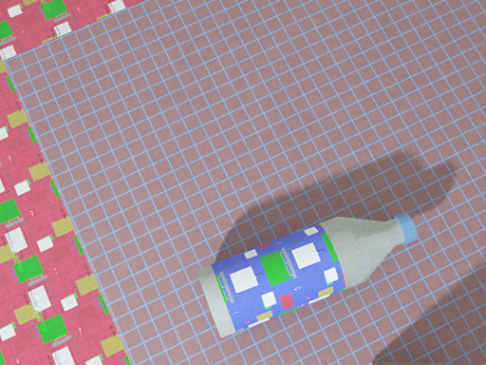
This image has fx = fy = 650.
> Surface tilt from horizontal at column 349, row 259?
20°
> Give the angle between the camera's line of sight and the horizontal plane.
75°
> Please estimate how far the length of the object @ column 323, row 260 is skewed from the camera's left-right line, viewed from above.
21°
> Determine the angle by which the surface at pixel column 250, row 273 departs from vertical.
74°
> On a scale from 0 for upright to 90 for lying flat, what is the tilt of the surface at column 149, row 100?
90°
